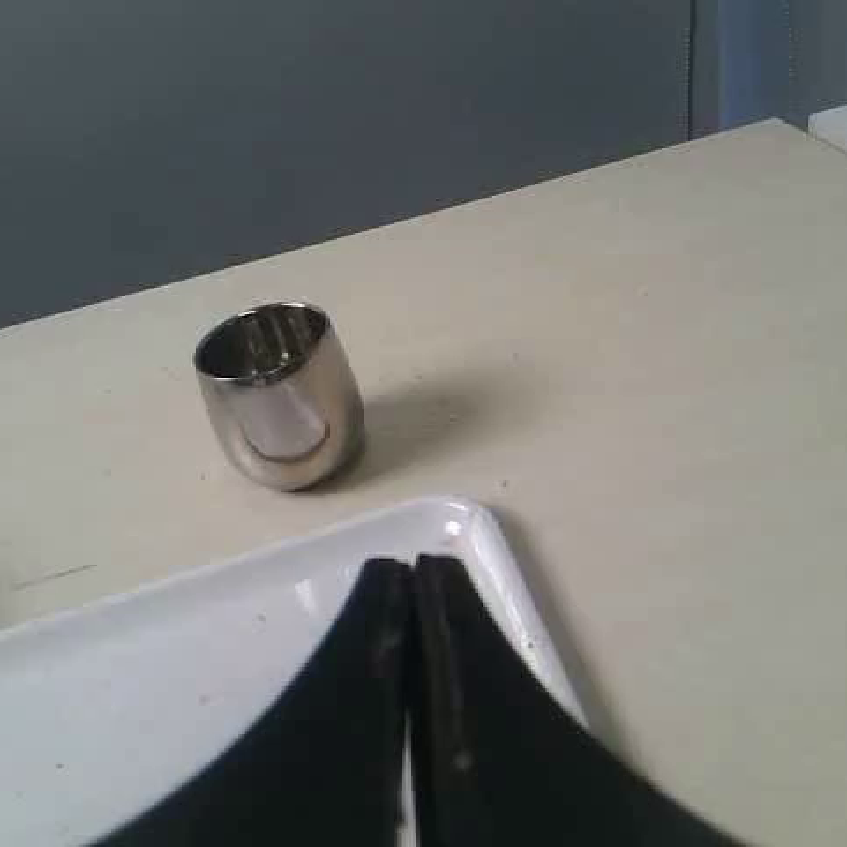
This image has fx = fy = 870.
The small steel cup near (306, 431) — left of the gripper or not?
yep

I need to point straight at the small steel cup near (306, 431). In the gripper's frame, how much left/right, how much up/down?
left 49 mm and down 87 mm

